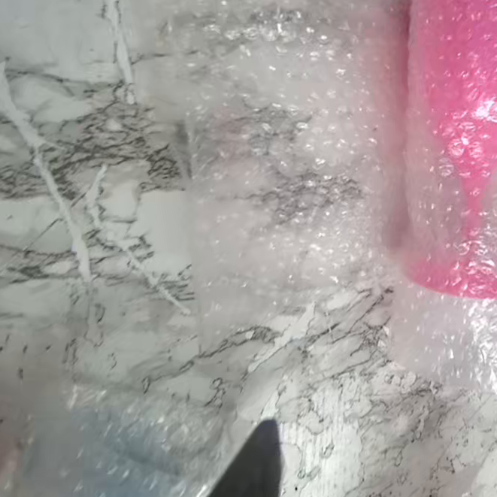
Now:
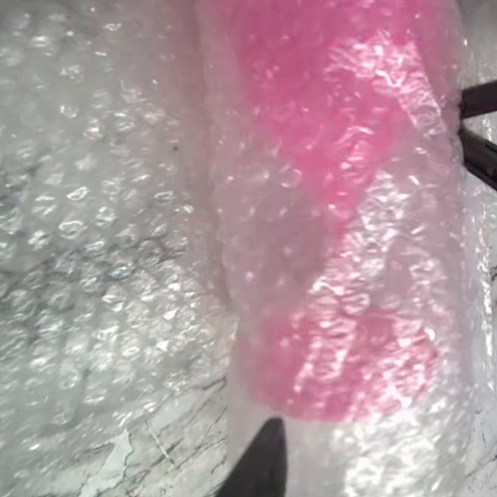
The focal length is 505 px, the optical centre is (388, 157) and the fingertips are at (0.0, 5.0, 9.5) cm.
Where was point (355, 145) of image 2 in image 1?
[492, 144]
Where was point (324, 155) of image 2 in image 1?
[473, 148]
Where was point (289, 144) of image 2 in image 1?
[453, 138]
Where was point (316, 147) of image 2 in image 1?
[469, 142]
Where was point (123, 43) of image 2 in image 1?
[366, 62]
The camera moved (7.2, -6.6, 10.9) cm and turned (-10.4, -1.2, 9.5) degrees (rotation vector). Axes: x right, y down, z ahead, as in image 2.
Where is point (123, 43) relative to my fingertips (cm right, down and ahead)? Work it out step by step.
Same point in image 1: (366, 62)
Lens distortion: small
With the camera's turn undone = (366, 62) rotated by (10.4, 1.2, -9.5) degrees = (352, -32)
Disparity in x = 352 − 123 = 229 px
Pixels from centre = 352 − 388 = -36 px
Depth = (focal length × move right − pixels from centre × move ahead) / disparity = (505 × 7.2 − (-36) × 10.9) / 229 = (3636 − (-392.4)) / 229 = 4028.4 / 229 = 17.6 cm
Right of the camera ≈ -9.3 cm
Down from the camera ≈ -3.7 cm
Offset = (right, down, depth) − fingertips = (-9.3, -3.7, 17.6) − (0.0, 5.0, 9.5) = (-9.3, -8.7, 8.1) cm
Would closing now pinch that exact spot? no
